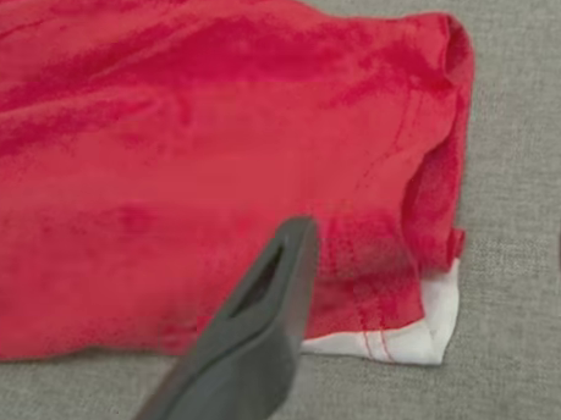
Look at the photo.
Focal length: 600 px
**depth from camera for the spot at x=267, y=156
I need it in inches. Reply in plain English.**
The range from the camera to the spot at x=267, y=156 is 8.0 inches.

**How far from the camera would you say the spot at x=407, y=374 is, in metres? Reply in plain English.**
The spot at x=407, y=374 is at a depth of 0.154 metres.

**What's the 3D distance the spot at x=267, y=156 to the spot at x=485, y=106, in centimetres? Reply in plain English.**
The spot at x=267, y=156 and the spot at x=485, y=106 are 7.4 centimetres apart.

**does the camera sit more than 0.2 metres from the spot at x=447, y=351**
no

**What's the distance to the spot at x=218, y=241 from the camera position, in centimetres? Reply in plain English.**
Seen from the camera, the spot at x=218, y=241 lies at a depth of 18.4 centimetres.

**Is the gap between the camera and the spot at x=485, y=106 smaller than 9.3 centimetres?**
no

